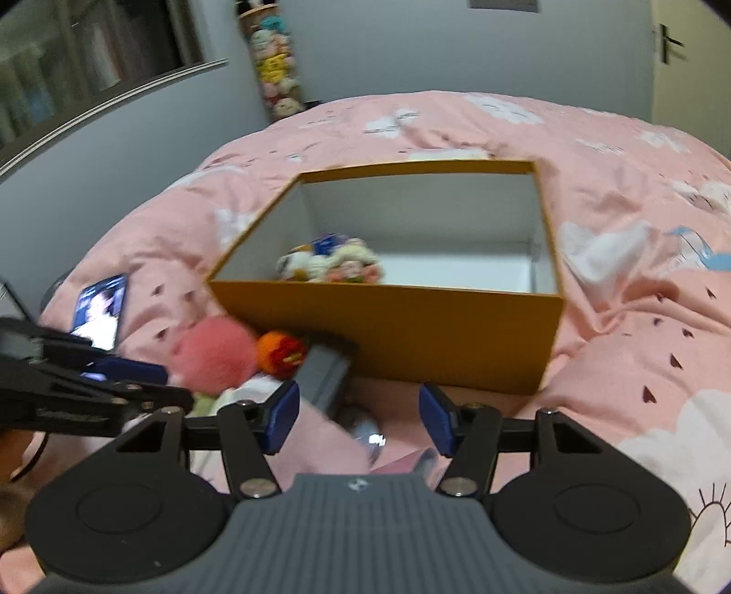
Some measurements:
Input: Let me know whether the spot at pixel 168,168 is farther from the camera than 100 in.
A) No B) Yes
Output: A
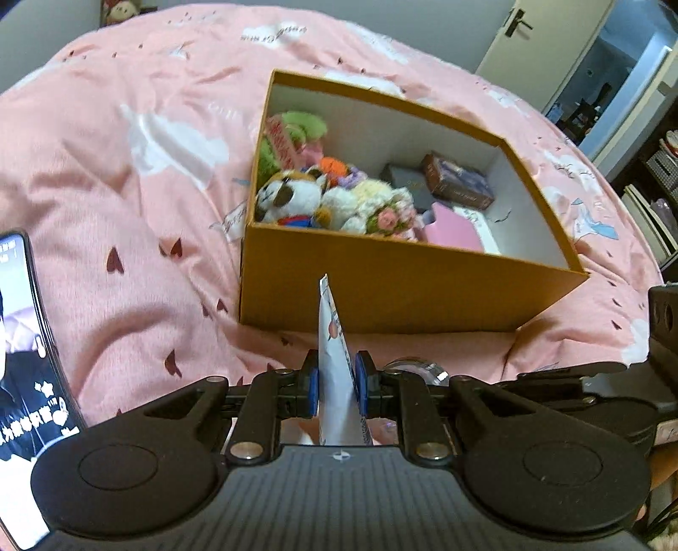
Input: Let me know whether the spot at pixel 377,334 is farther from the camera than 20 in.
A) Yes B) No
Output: B
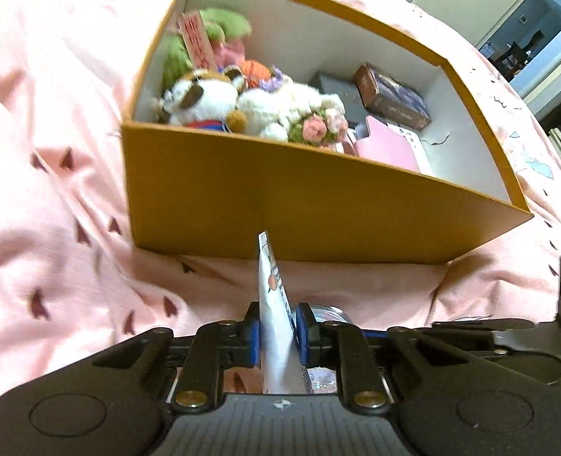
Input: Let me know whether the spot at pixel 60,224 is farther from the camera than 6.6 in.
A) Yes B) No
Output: B
